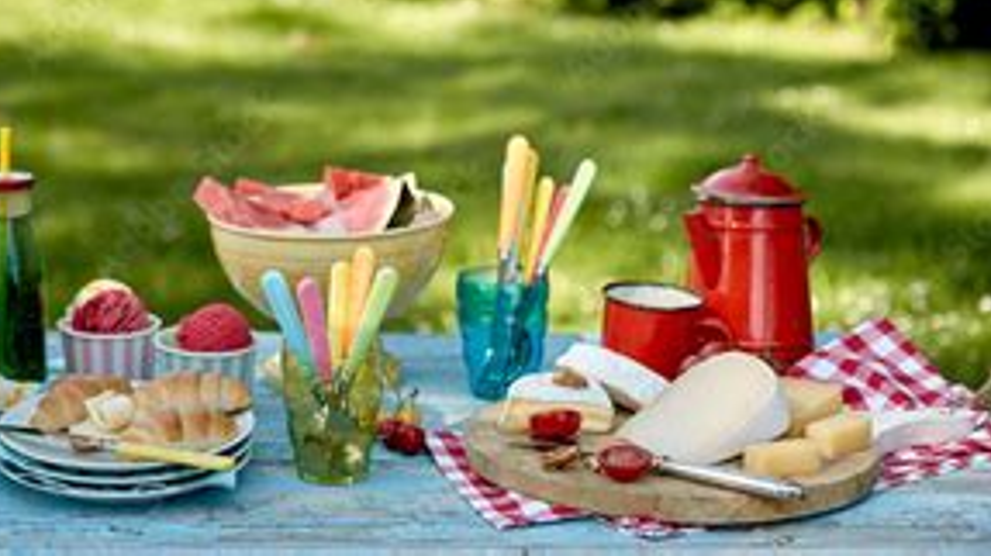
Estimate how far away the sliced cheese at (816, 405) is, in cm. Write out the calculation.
Edges: (785, 404), (844, 404)
Actual size ~ 6.6 cm
Apparent size = 844 - 785 = 59 px
Focal length ~ 2270 px
Depth = focal length * actual size / apparent size = 2270 * 6.6 / 59 = 253.9 cm
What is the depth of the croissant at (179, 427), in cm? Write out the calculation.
Edges: (134, 419), (237, 431)
Actual size ~ 11.2 cm
Apparent size = sqrt((237 - 134)**2 + (431 - 419)**2) = 104 px
Depth = focal length * actual size / apparent size = 2270 * 11.2 / 104 = 244.5 cm
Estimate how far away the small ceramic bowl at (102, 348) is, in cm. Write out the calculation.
Edges: (61, 353), (156, 347)
Actual size ~ 11.4 cm
Apparent size = sqrt((156 - 61)**2 + (353 - 347)**2) = 95 px
Depth = focal length * actual size / apparent size = 2270 * 11.4 / 95 = 272.4 cm
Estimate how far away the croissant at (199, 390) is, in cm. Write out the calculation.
Edges: (134, 390), (251, 398)
Actual size ~ 13.1 cm
Apparent size = sqrt((251 - 134)**2 + (398 - 390)**2) = 117 px
Depth = focal length * actual size / apparent size = 2270 * 13.1 / 117 = 254.2 cm
